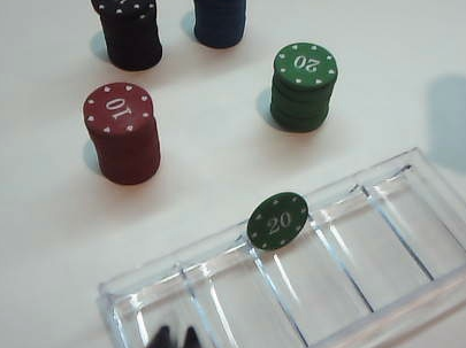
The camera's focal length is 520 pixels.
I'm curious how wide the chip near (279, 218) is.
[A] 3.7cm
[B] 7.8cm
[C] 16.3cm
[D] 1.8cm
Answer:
A
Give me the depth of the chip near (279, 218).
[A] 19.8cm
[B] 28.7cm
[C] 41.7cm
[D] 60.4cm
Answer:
B
